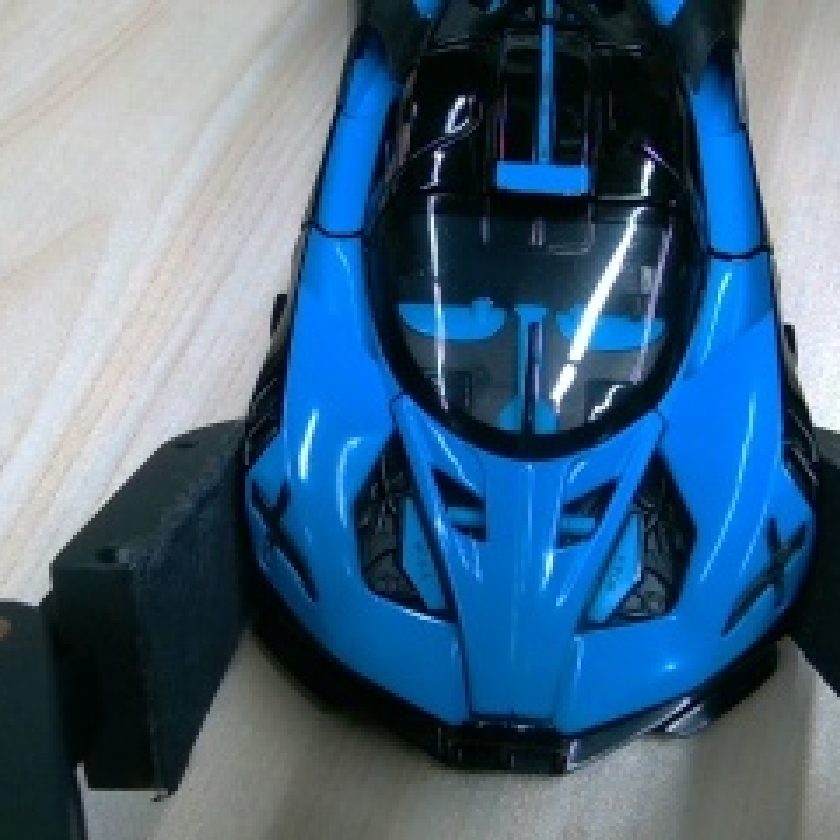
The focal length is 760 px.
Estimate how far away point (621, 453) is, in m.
0.080
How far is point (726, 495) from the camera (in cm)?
7.8
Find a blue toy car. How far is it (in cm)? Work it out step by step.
Location: (530, 449)
Endpoints: (257, 385), (796, 385)
Apparent size = 796 − 257 = 539 px
True size ≈ 6.1 cm
Depth = focal length × true size / apparent size = 760 × 6.1 / 539 = 8.6 cm
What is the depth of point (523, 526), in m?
0.078
